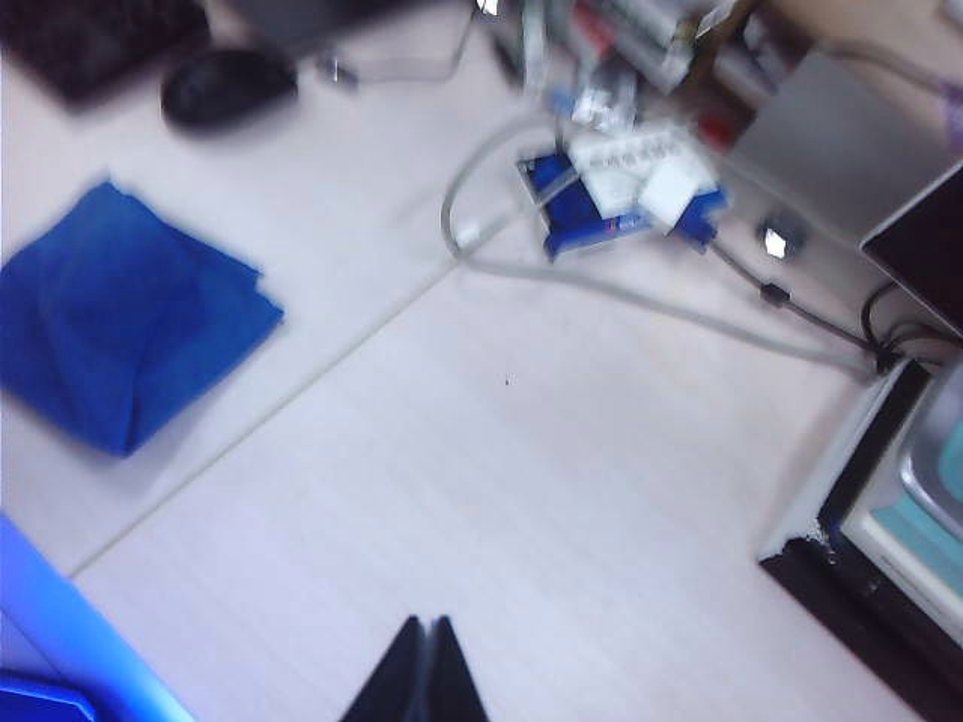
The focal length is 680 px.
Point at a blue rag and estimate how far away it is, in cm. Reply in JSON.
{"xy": [125, 315], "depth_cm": 42.7}
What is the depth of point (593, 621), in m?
0.466
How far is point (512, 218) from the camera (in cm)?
59.6
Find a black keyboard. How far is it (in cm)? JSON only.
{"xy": [78, 44], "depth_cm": 52.2}
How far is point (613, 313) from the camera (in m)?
0.580
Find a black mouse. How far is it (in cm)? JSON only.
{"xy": [226, 83], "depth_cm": 53.7}
